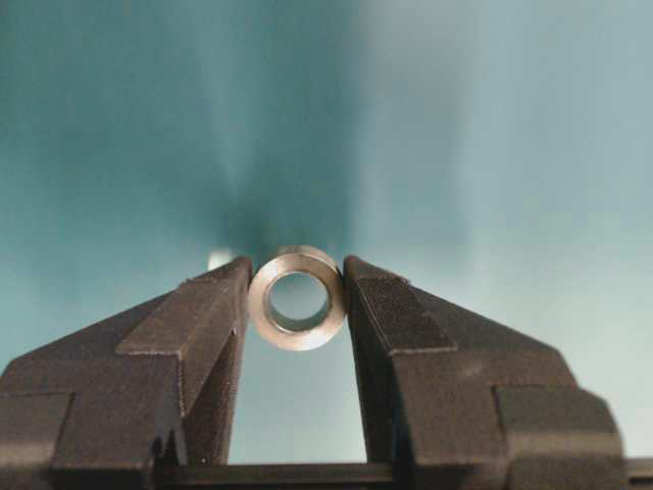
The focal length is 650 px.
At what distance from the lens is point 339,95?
0.555 ft

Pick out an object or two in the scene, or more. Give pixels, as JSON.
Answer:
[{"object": "washer", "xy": [298, 331]}]

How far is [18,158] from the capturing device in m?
0.169

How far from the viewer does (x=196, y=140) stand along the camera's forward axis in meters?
0.170

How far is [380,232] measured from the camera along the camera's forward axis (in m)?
0.177

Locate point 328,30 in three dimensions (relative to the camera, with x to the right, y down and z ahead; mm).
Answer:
(3, -54, 165)

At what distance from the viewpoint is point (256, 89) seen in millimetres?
168

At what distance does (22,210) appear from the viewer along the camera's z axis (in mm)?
172

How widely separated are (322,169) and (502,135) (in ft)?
0.160

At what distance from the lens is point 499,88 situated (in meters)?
0.170

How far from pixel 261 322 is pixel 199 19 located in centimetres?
7.8

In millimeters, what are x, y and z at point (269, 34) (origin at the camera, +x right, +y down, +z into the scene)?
(-11, -53, 165)

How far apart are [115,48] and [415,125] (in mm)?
80

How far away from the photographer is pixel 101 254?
175 millimetres
